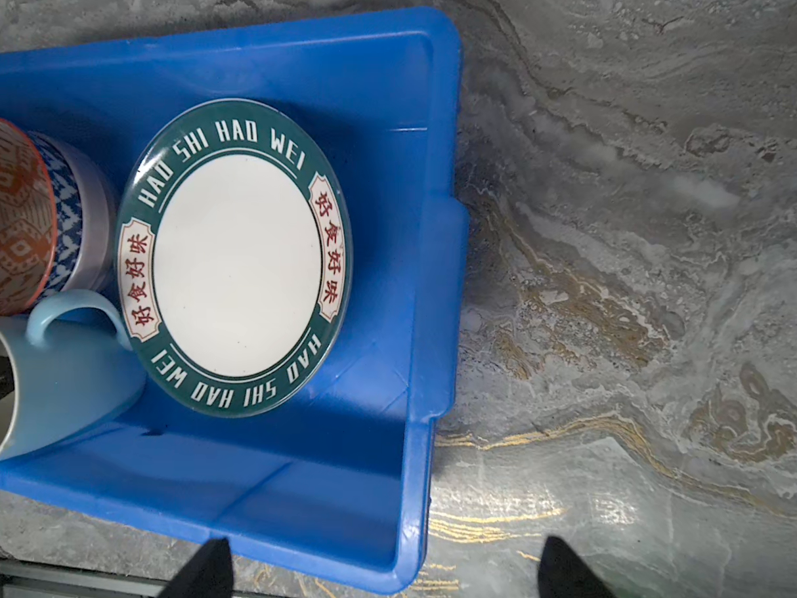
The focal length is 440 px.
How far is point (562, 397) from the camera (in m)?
0.267
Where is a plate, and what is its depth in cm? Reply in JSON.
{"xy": [232, 220], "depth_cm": 28.5}
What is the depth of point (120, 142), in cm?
34.0
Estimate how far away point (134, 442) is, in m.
0.319
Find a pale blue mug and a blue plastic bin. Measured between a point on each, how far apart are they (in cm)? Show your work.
Pale blue mug: at (79, 379), depth ~ 28.7 cm
Blue plastic bin: at (307, 480), depth ~ 28.1 cm
Offset across the image ~ 16.0 cm
Depth offset = 28.7 - 28.1 = 0.6 cm
Total distance = sqrt(offset across the image**2 + depth offset**2) = sqrt(16.0**2 + 0.6**2) = 16.0 cm
